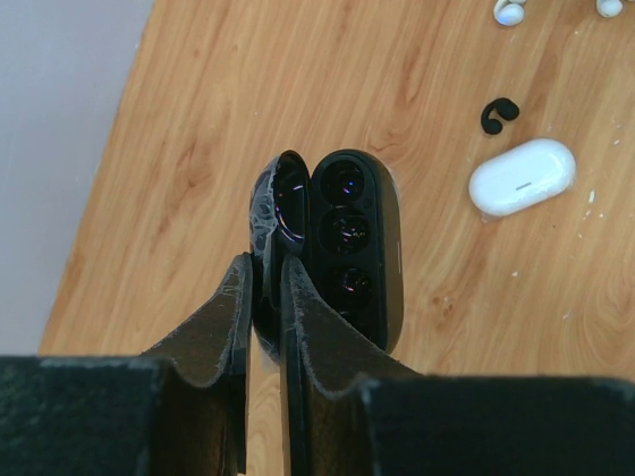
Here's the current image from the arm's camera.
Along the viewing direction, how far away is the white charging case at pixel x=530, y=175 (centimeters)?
32.1 cm from the camera.
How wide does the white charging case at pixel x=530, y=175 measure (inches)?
1.5 in or so.
